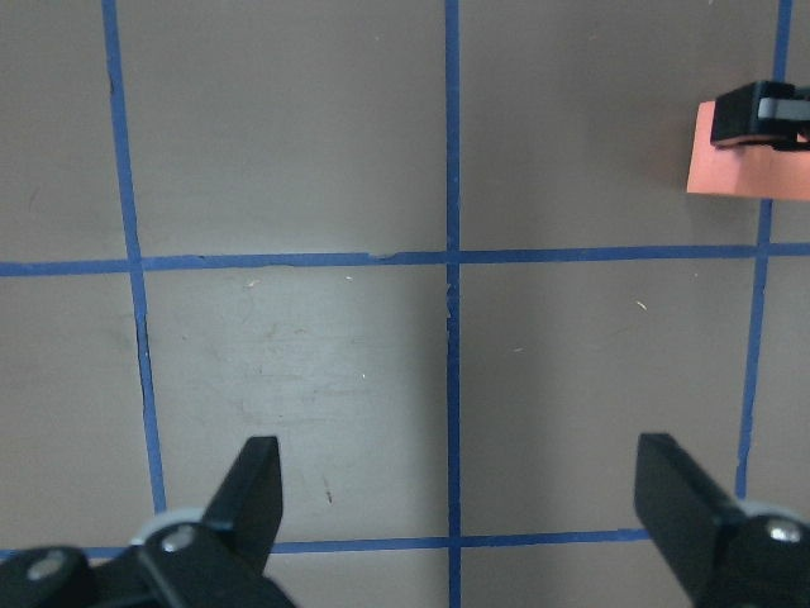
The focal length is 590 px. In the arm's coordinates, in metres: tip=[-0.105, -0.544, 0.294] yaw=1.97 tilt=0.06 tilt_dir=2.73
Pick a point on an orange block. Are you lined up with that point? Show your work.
Orange block: pixel (752, 171)
Where the gripper would land: (421, 289)
Error right in the image ≈ 0.208 m
Error up in the image ≈ 0.082 m
Image right, in the arm's axes = (cos(yaw), sin(yaw)) = (cos(1.97), sin(1.97)) = (-0.389, 0.921)
Image up, in the arm's axes = (-sin(yaw), cos(yaw)) = (-0.921, -0.389)
Move = error right × image right + error up × image up = 0.208 × (-0.389, 0.921) + 0.082 × (-0.921, -0.389) = (-0.156, 0.160) m
Target = tip + move = (-0.105, -0.544) + (-0.156, 0.160) = (-0.261, -0.384) m
Length of the move = √((-0.156)² + 0.160²) = 0.223 m
Lined up (within 0.02 m)? 0.223 ≥ 0.02, so no
